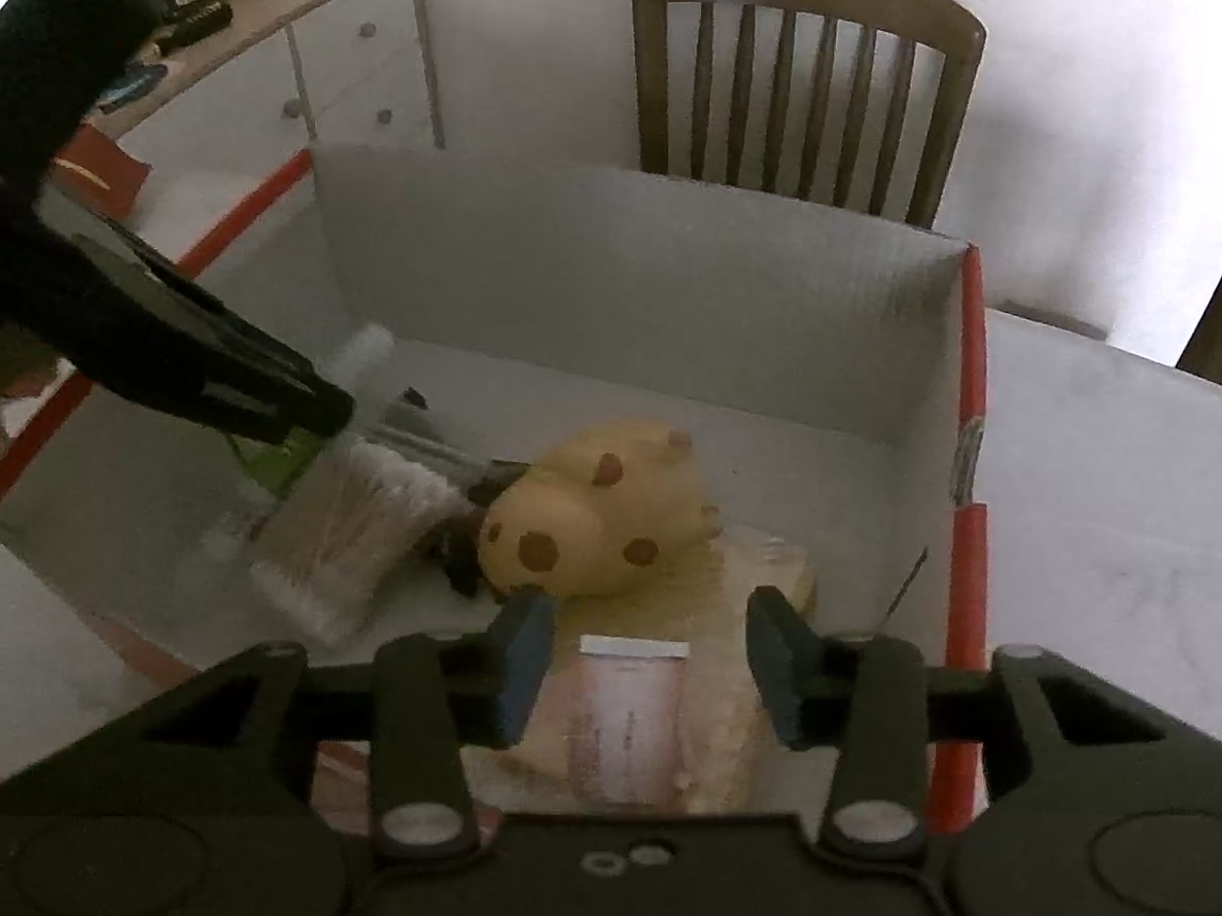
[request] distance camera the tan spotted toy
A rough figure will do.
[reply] 22 centimetres
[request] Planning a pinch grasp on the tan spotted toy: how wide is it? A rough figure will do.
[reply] 5 centimetres
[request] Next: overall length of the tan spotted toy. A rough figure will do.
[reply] 7 centimetres
